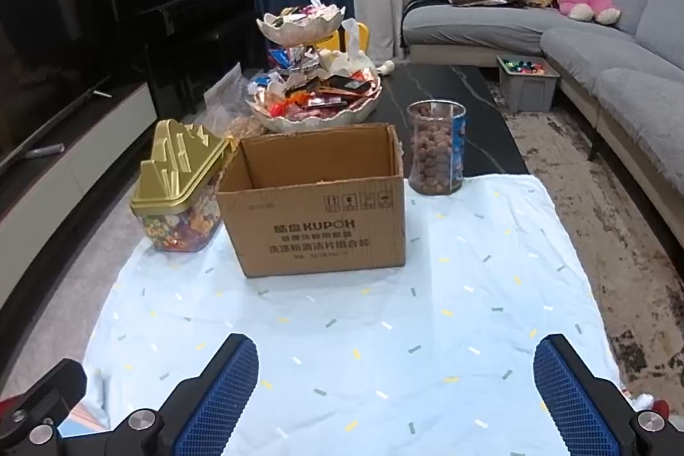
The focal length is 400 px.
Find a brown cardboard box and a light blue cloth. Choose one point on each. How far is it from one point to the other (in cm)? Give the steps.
Brown cardboard box: at (316, 201), depth: about 47.0 cm
Light blue cloth: at (395, 396), depth: about 40.1 cm
Difference across the image: about 23.2 cm
Depth difference = 47.0 - 40.1 = 6.9 cm
Distance = sqrt(difference across the image^2 + depth difference^2) = sqrt(23.2^2 + 6.9^2) = 24.2 cm
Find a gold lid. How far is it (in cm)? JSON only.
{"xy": [187, 155], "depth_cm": 58.0}
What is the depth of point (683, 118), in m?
0.888
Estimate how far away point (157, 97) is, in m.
1.696
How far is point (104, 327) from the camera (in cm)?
46.9
